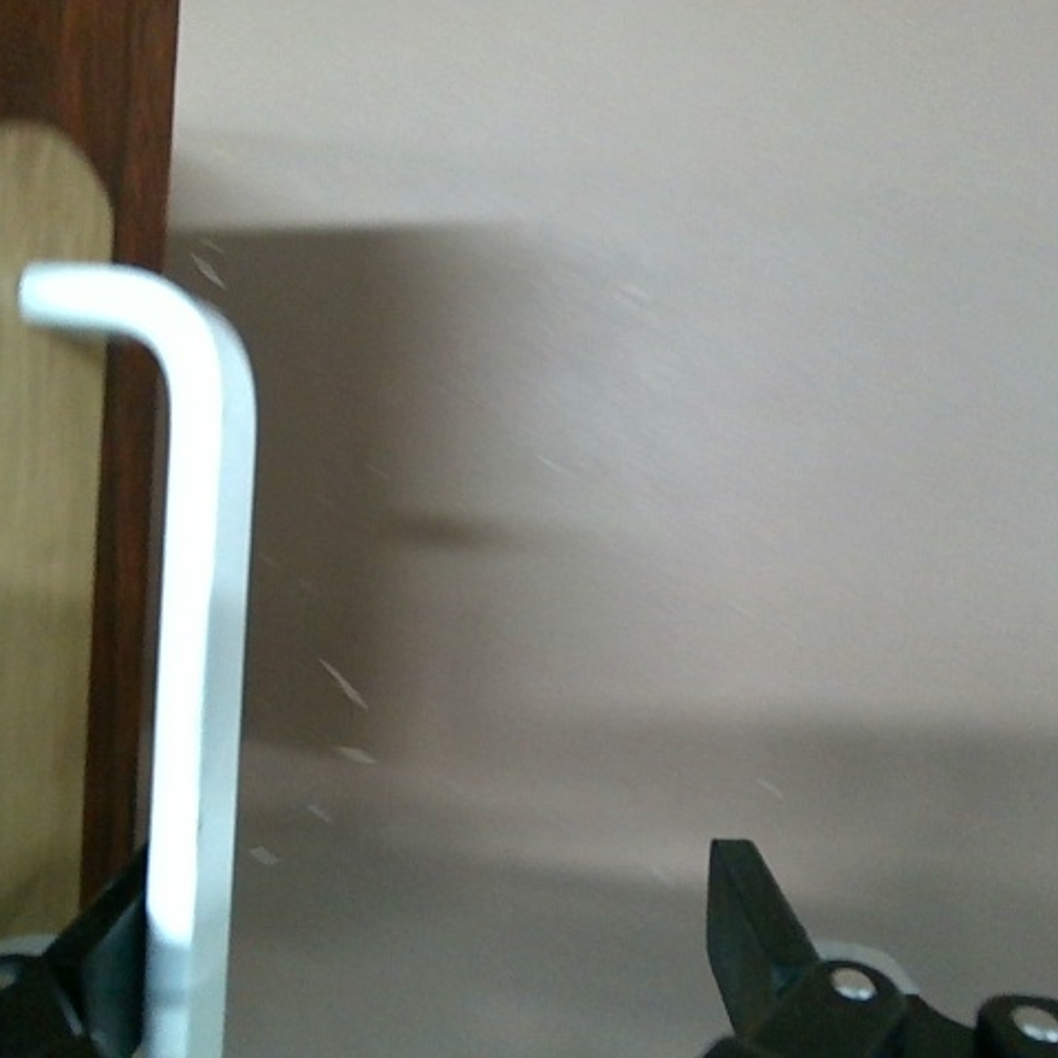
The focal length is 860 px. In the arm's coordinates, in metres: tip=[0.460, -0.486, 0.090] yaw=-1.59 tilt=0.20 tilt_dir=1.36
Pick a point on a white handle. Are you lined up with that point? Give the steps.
White handle: at (106, 298)
Going straight down, the gripper lands at: (546, 720)
Gap right in the image ≈ -0.038 m
Gap up in the image ≈ 0.099 m
Image right, in the arm's axes = (cos(yaw), sin(yaw)) = (cos(-1.59), sin(-1.59)) = (-0.019, -1.000)
Image up, in the arm's axes = (-sin(yaw), cos(yaw)) = (1.000, -0.019)
Move = gap right · image right + gap up · image up = -0.038 · (-0.019, -1.000) + 0.099 · (1.000, -0.019) = (0.100, 0.036) m
Goal = tip + move = (0.460, -0.486) + (0.100, 0.036) = (0.560, -0.450) m
Length of the move = √(0.100² + 0.036²) = 0.106 m
Lined up (within 0.02 m)? 0.106 ≥ 0.02, so no
